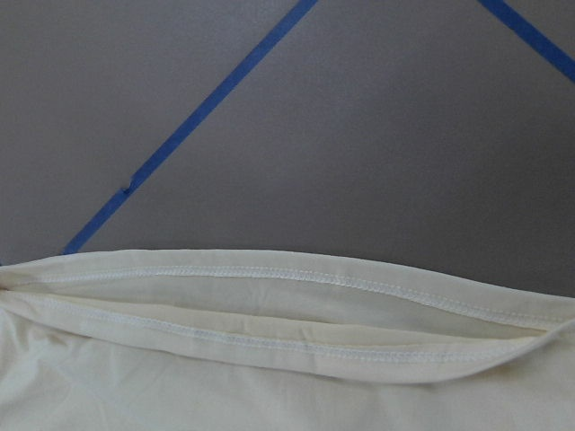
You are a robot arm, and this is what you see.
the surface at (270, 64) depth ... 293 millimeters
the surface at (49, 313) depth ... 318 millimeters
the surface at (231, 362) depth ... 287 millimeters
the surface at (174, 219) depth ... 302 millimeters
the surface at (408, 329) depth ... 262 millimeters
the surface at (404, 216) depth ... 266 millimeters
